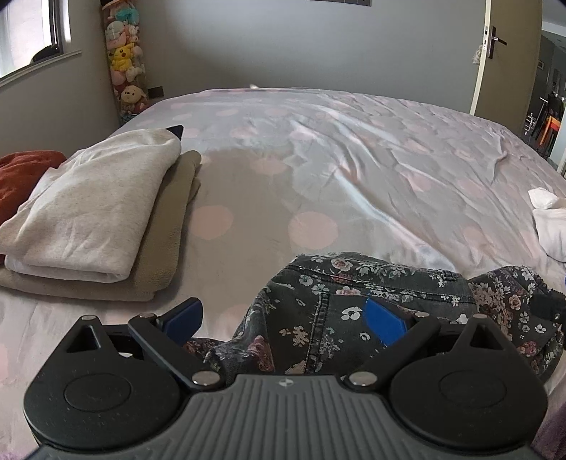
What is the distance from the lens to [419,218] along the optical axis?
393 mm

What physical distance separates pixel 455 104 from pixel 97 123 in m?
2.63

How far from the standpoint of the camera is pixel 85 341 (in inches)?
2.85

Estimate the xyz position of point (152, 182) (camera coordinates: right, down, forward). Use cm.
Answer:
(-17.5, -6.4, 32.1)

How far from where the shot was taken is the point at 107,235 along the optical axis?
0.801ft

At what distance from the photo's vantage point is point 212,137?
1.990 ft

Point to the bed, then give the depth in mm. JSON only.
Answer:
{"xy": [320, 159], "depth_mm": 521}

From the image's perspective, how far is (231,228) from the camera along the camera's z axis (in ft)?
1.23

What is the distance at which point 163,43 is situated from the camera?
1433 millimetres

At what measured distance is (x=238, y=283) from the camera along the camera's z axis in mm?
306

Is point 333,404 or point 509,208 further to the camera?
point 509,208

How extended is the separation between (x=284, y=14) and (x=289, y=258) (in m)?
1.77

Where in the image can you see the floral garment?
(356, 302)

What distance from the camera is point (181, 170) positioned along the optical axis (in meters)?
0.41

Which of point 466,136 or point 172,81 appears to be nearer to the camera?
point 466,136

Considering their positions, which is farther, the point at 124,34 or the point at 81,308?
the point at 124,34

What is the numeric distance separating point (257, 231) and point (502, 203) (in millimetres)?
524

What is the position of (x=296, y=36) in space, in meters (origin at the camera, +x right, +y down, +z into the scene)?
(0.086, -1.307, 1.439)

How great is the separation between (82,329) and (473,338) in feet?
0.47
